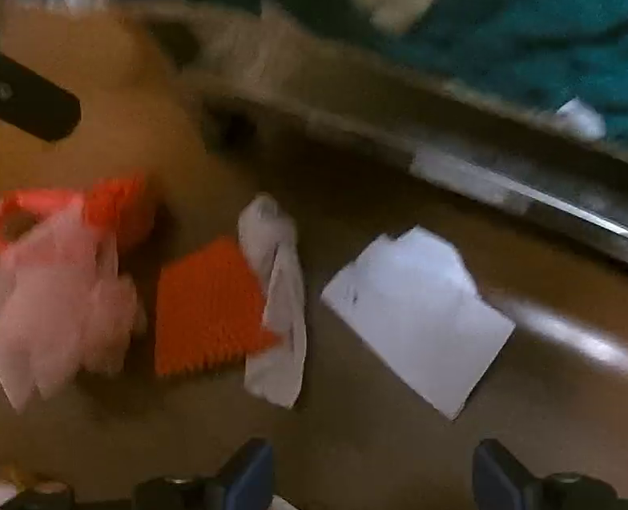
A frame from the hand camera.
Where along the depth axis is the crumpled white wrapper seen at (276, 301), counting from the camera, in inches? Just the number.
16.9
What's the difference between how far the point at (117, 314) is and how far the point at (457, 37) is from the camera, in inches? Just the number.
9.0
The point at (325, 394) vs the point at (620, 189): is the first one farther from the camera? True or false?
True.
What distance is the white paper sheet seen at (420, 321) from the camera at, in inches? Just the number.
16.0
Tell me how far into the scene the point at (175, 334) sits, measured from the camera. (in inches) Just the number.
17.7
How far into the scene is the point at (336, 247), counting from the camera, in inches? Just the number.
17.6
